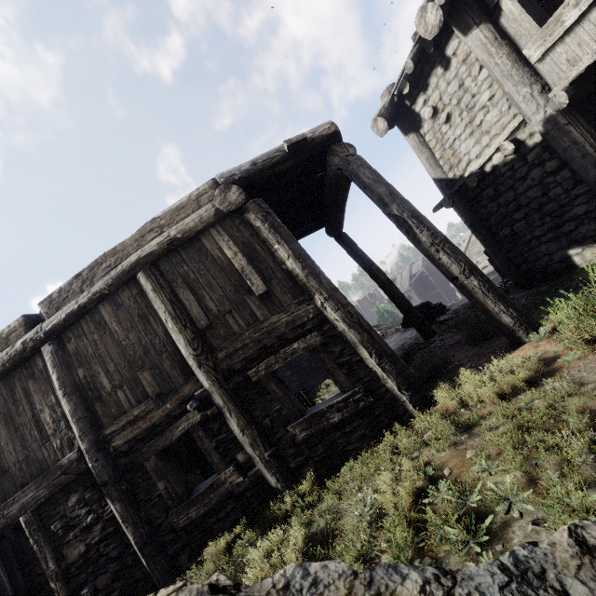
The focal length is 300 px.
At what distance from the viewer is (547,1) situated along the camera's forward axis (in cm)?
813

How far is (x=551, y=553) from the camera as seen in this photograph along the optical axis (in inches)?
40.5

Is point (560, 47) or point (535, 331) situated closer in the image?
point (535, 331)

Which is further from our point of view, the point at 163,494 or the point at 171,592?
the point at 163,494

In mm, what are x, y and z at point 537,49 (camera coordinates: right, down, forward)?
(4212, -4359, 5234)

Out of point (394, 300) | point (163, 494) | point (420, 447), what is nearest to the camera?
point (420, 447)

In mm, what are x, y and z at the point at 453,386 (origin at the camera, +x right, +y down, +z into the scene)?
(2364, 1342, 4543)

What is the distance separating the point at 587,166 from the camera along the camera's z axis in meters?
5.28

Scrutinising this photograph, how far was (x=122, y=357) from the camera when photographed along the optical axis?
5.51 m

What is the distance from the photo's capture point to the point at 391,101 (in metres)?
8.09

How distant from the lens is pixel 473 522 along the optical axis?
2.32 m

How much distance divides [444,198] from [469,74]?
273cm

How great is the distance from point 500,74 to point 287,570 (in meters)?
8.07

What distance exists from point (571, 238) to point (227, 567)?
8.40 m

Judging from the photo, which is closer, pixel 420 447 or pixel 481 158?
pixel 420 447

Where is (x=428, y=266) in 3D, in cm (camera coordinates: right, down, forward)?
(2197, -524, 5003)

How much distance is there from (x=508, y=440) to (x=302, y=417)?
2884mm

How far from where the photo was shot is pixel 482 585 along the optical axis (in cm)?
95

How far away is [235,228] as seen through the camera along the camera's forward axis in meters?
5.56

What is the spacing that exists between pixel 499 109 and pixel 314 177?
402cm

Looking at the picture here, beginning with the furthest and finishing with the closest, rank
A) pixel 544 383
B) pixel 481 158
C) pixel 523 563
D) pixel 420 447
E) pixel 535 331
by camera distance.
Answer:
1. pixel 481 158
2. pixel 535 331
3. pixel 420 447
4. pixel 544 383
5. pixel 523 563

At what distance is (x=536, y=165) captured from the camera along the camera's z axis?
6.04m

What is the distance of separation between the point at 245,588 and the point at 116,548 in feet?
19.0
